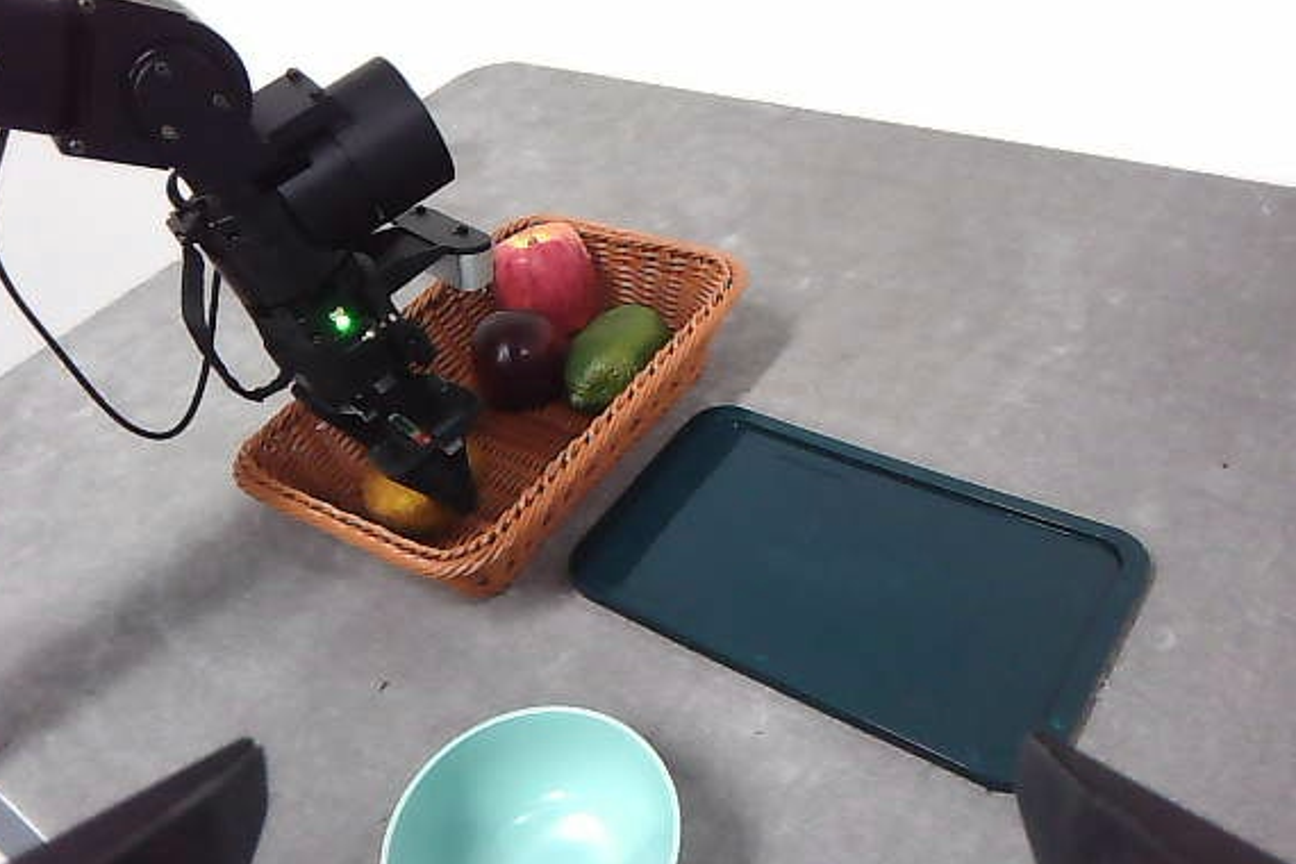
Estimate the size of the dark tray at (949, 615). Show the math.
Actual size ~ 26.5 cm
Opposite edges: (647, 471), (1099, 679)
Apparent size = sqrt((1099 - 647)**2 + (679 - 471)**2) = 498 px
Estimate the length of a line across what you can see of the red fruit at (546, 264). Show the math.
Actual size ~ 6.1 cm
Opposite edges: (546, 223), (546, 314)
Apparent size = 314 - 223 = 91 px
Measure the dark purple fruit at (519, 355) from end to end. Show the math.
Actual size ~ 5.8 cm
Opposite edges: (519, 312), (519, 408)
Apparent size = 408 - 312 = 96 px
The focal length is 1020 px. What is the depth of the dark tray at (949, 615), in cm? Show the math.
Depth = focal length * actual size / apparent size = 1020 * 26.5 / 498 = 54.3 cm
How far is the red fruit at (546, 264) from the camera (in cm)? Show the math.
Depth = focal length * actual size / apparent size = 1020 * 6.1 / 91 = 68.4 cm
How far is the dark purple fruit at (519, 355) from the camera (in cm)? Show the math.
Depth = focal length * actual size / apparent size = 1020 * 5.8 / 96 = 61.6 cm
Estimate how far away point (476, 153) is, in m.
0.916
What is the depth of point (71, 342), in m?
0.805
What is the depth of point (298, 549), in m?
0.611
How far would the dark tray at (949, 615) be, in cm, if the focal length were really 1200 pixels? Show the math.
Depth = focal length * actual size / apparent size = 1200 * 26.5 / 498 = 63.9 cm
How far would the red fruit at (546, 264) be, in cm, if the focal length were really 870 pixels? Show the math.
Depth = focal length * actual size / apparent size = 870 * 6.1 / 91 = 58.3 cm
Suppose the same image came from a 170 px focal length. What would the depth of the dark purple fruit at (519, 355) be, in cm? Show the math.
Depth = focal length * actual size / apparent size = 170 * 5.8 / 96 = 10.3 cm
